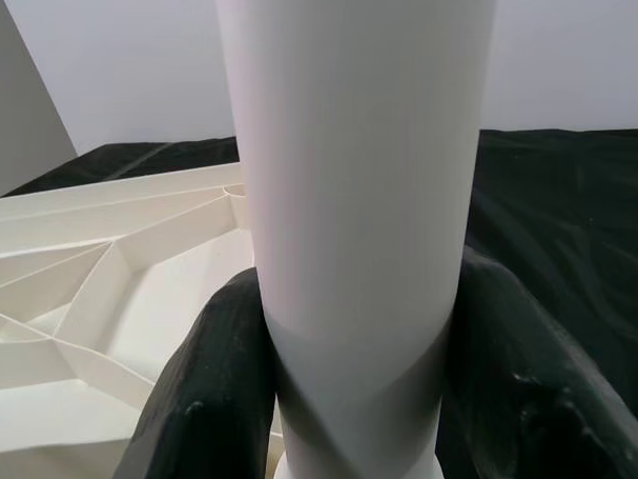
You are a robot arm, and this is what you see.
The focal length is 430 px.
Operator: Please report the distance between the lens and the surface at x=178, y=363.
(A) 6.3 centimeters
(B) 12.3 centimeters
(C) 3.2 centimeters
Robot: A
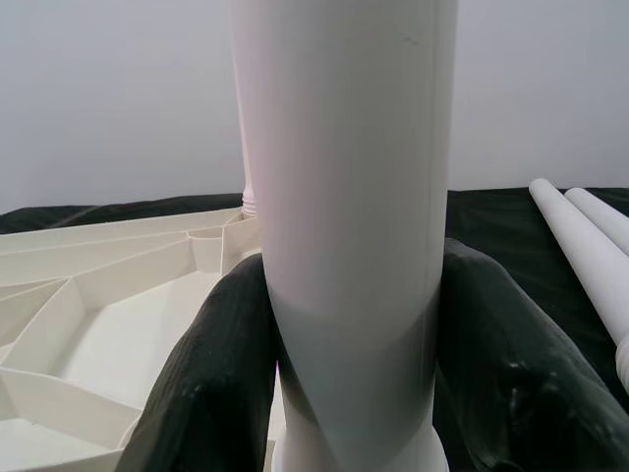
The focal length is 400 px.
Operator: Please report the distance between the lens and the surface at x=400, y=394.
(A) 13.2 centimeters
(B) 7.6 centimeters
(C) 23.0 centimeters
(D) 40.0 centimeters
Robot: B
